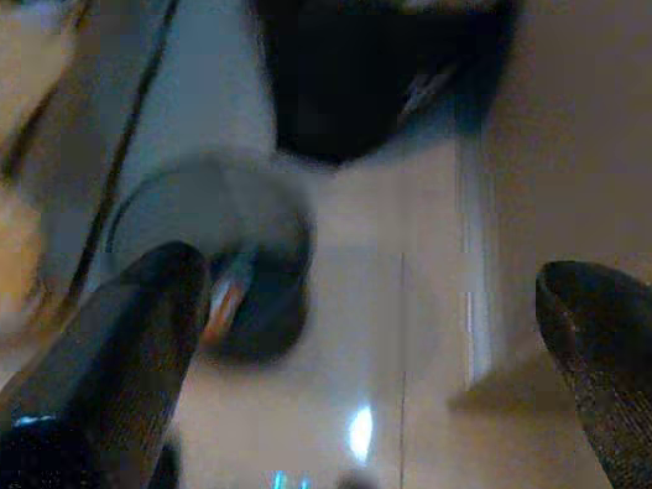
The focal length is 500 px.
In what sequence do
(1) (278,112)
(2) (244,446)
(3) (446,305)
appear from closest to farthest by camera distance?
(2) (244,446) < (3) (446,305) < (1) (278,112)

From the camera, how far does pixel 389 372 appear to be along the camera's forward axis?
754 mm

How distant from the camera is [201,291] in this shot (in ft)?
0.332

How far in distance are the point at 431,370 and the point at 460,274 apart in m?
0.169

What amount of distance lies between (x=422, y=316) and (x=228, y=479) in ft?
1.191

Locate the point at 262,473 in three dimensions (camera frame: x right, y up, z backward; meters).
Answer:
(-0.085, -0.307, -0.690)

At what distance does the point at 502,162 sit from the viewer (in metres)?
0.798

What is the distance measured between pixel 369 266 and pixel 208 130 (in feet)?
1.350

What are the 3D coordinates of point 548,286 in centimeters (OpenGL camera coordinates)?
(4.3, -0.8, -9.7)

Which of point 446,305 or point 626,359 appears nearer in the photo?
point 626,359

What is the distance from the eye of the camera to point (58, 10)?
57.3cm

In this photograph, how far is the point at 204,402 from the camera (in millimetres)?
730

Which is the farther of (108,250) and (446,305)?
(446,305)

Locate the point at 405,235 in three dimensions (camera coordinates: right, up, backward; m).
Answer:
(0.135, 0.015, -0.860)

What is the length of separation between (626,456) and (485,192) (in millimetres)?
830

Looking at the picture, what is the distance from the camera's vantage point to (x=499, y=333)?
2.447 ft

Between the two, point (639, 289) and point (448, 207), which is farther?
point (448, 207)

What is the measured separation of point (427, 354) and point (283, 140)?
46.5 cm

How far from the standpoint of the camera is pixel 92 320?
0.071 meters

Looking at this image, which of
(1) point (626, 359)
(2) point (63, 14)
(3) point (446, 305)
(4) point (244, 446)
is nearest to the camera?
(1) point (626, 359)

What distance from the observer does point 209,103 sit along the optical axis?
0.998 metres

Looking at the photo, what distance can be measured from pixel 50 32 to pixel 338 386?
22.67 inches

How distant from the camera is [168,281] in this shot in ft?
0.276
